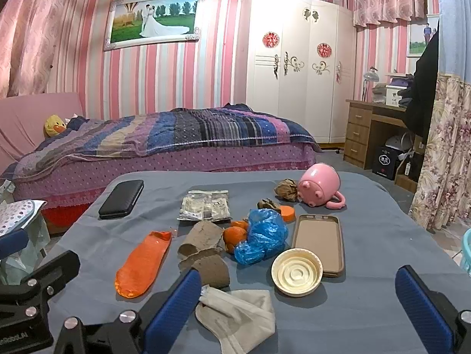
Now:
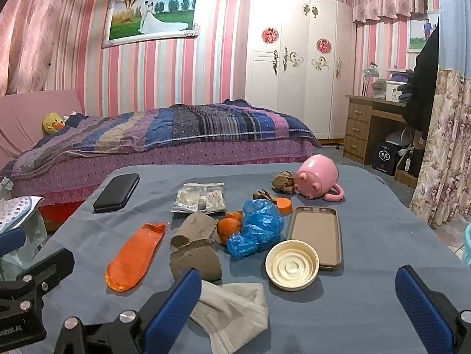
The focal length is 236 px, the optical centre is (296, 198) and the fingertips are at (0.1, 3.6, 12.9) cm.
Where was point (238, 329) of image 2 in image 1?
[247, 334]
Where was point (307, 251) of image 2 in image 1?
[311, 259]
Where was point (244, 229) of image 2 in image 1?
[251, 237]
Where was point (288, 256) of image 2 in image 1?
[292, 264]
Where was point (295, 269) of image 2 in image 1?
[300, 276]
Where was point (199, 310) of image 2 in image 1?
[209, 316]
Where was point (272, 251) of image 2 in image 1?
[278, 259]
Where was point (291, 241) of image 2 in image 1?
[296, 249]
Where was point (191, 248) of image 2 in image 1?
[200, 257]
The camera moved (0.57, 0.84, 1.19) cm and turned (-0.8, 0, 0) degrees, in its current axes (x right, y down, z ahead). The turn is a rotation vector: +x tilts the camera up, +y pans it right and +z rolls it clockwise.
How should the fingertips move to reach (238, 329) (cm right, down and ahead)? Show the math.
Match in image 1: (247, 334)
Lens distortion: too large to triangulate
Depth by eye ~ 18.4 cm
Right of the camera ~ -5.2 cm
Down from the camera ~ 11.8 cm
Offset = (right, down, depth) - fingertips = (-5.2, 11.8, 18.4) - (0.1, 3.6, 12.9) = (-5.3, 8.2, 5.5) cm
Would closing now pinch that exact spot? no
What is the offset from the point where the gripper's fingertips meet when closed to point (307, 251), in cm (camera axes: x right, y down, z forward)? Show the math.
Match in image 1: (311, 259)
Lens distortion: small
Corrected for the turn = (311, 259) rotated by (0.8, 0, 0) degrees = (311, 255)
Shift in x = 311 - 307 = 4 px, too small to triangulate
Depth by eye ~ 28.0 cm
Right of the camera = (x - centre x) * depth / focal length = (307 - 296) * 28.0 / 236 = 1.3 cm
Down from the camera = (y - centre y) * depth / focal length = (251 - 198) * 28.0 / 236 = 6.3 cm
Offset = (right, down, depth) - fingertips = (1.3, 6.3, 28.0) - (0.1, 3.6, 12.9) = (1.2, 2.7, 15.1) cm
Would closing now pinch that exact spot? no
